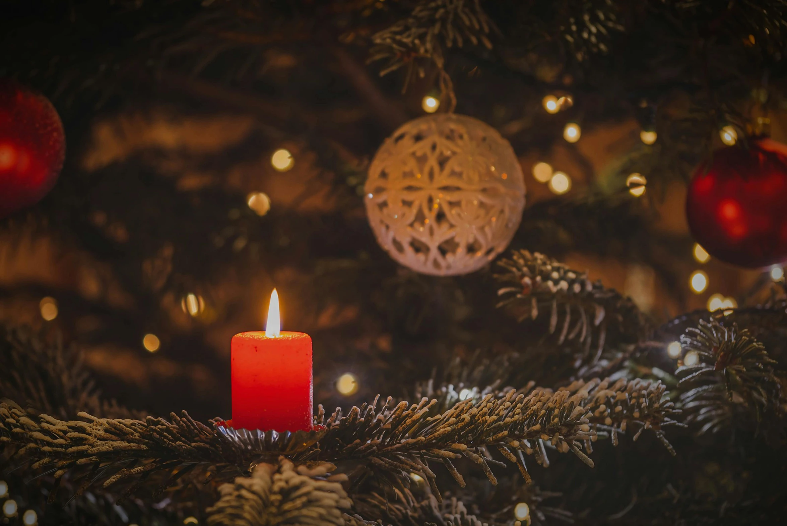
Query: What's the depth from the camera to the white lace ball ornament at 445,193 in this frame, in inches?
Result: It's 17.8 in away.
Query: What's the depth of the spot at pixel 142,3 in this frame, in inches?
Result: It's 18.0 in away.
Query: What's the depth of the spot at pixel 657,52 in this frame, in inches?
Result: It's 19.9 in away.
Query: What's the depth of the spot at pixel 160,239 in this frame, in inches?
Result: It's 24.2 in away.
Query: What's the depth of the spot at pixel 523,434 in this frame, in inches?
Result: It's 12.1 in away.
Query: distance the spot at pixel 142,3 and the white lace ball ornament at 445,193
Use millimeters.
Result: I get 197 mm.
